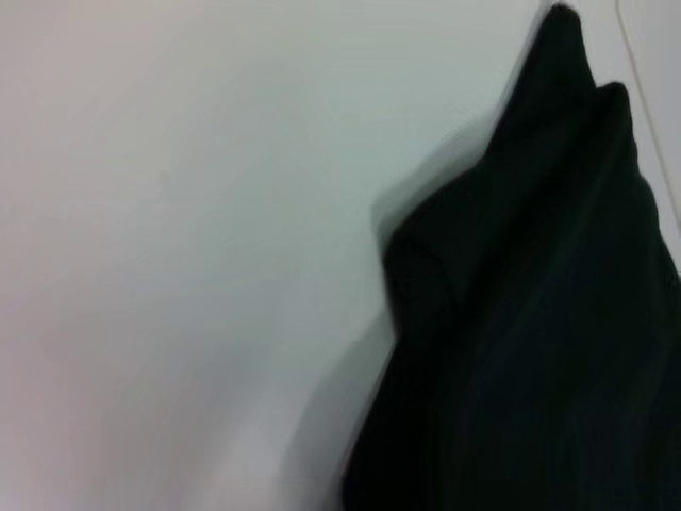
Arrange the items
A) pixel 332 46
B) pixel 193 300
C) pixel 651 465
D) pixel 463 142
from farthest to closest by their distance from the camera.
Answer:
pixel 651 465 > pixel 463 142 > pixel 332 46 > pixel 193 300

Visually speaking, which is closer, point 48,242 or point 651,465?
point 48,242

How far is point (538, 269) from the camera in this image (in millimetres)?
228

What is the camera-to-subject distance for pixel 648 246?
0.315m

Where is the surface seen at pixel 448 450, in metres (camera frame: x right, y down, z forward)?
(0.031, 0.052, 0.178)

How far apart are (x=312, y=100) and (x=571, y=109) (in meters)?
0.147

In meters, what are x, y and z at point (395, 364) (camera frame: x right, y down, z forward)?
(0.019, 0.032, 0.196)

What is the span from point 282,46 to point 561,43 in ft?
0.525

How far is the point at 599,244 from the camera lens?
0.288 metres

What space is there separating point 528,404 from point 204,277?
14.5 centimetres

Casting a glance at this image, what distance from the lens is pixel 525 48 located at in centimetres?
26.2

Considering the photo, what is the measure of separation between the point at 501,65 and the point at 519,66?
0.015 meters

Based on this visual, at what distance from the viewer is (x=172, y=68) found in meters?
0.137

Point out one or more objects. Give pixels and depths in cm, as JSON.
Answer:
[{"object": "shirt", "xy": [532, 320], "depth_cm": 23.4}]

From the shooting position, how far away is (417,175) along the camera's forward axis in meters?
0.207

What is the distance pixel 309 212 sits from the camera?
169mm

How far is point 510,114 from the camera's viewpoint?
24.7 cm

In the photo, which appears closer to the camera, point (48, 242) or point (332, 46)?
point (48, 242)
